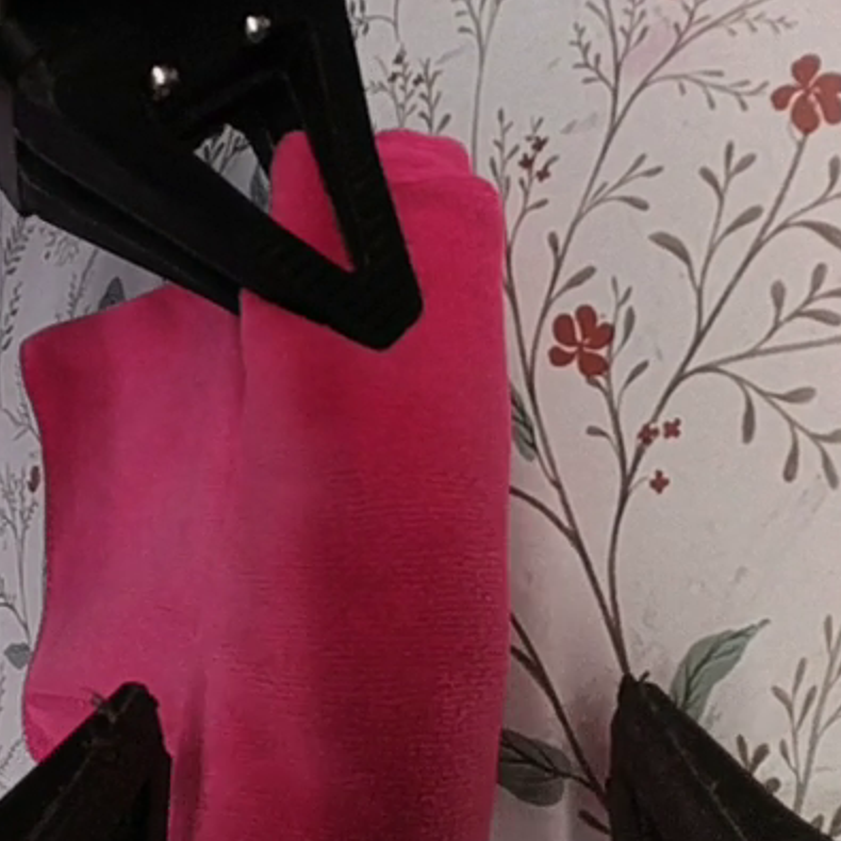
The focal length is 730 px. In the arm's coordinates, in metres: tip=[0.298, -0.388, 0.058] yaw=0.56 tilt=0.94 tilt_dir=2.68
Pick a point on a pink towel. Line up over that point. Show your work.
Pink towel: pixel (275, 495)
Spot straight below the gripper: (470, 700)
Gap right in the picture ~ -0.026 m
Gap up in the picture ~ 0.035 m
Picture right, in the arm's axes = (cos(yaw), sin(yaw)) = (cos(0.56), sin(0.56)) = (0.847, 0.531)
Picture up, in the arm's axes = (-sin(yaw), cos(yaw)) = (-0.531, 0.847)
Move = gap right * picture right + gap up * picture up = -0.026 * (0.847, 0.531) + 0.035 * (-0.531, 0.847) = (-0.041, 0.016) m
Goal = tip + move = (0.298, -0.388) + (-0.041, 0.016) = (0.257, -0.372) m
Distance to move = sqrt((-0.041)**2 + 0.016**2) = 0.044 m
Lined up to begin with (within 0.02 m)? 0.044 >= 0.02, so no
